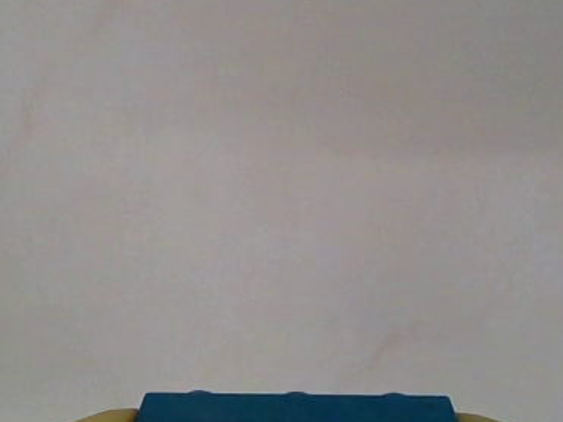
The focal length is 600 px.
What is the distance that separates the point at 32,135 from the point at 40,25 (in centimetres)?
4.4

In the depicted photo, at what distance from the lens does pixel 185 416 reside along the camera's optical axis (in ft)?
0.276

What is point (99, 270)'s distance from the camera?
0.764ft

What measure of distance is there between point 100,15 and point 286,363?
15.0 cm

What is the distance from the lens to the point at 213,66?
0.223 m

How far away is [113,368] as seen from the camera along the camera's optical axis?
23.1cm

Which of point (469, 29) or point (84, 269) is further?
point (84, 269)

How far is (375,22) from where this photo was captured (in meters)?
0.210

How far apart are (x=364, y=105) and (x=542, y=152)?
0.202 feet

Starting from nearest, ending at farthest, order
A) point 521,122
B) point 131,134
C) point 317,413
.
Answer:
point 317,413, point 521,122, point 131,134

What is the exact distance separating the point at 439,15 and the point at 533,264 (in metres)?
0.090

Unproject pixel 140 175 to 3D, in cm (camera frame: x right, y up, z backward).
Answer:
(-5.4, 1.3, -22.9)

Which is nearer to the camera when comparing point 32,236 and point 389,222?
point 389,222

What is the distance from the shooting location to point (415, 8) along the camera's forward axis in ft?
0.680

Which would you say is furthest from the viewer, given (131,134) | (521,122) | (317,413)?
(131,134)

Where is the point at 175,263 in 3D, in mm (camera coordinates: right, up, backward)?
(-40, -20, -226)

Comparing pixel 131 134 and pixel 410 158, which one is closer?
pixel 410 158

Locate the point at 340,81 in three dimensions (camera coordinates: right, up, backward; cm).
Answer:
(2.1, 4.6, -21.3)

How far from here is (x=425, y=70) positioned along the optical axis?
20.6cm

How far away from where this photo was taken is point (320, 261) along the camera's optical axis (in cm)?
21.4

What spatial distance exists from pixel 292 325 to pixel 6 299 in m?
0.119

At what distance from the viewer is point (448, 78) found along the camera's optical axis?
8.05 inches

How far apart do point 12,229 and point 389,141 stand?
0.503ft
